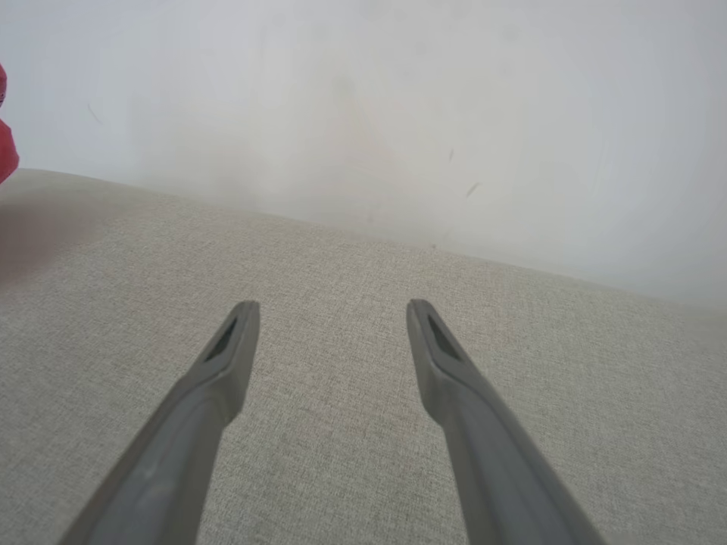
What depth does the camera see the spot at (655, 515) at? Approximately 161 millimetres.
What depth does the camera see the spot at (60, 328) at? Approximately 209 millimetres.
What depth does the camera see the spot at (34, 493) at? Approximately 143 millimetres.
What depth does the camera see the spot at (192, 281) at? Approximately 253 millimetres.
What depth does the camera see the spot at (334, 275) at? Approximately 277 millimetres.
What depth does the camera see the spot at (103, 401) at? Approximately 177 millimetres.
